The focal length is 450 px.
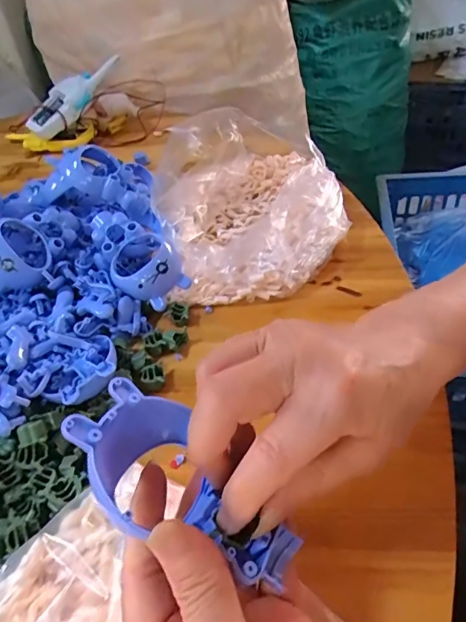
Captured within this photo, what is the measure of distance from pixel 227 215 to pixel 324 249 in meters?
0.139

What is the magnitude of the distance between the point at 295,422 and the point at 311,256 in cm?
24.1

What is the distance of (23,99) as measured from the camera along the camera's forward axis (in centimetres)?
102.9

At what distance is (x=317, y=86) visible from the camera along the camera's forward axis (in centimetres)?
135.0

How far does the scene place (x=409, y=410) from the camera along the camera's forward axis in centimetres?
19.1

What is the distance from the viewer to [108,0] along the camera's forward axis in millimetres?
698

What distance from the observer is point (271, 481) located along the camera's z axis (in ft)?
0.552

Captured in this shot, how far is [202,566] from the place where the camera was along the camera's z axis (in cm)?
15.3

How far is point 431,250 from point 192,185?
0.773 metres

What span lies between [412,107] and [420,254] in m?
1.015

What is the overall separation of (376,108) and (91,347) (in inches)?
54.41

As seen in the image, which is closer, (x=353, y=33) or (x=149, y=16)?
(x=149, y=16)

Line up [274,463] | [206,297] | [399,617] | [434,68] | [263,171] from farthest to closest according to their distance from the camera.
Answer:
[434,68]
[263,171]
[206,297]
[399,617]
[274,463]

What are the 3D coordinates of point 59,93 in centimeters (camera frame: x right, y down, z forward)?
(-26.2, -32.9, 68.2)

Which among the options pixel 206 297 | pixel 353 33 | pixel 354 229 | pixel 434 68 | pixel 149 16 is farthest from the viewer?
pixel 434 68

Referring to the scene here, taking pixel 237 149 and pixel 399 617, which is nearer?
pixel 399 617

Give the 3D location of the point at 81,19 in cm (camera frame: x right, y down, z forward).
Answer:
(-24.0, -46.1, 71.5)

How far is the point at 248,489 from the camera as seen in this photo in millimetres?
173

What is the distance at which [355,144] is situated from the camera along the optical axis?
1386mm

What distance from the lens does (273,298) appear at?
0.385 m

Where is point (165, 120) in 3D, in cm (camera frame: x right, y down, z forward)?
(-10.8, -30.3, 72.1)

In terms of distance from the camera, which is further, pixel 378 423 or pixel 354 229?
pixel 354 229

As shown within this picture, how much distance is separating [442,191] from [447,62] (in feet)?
2.711
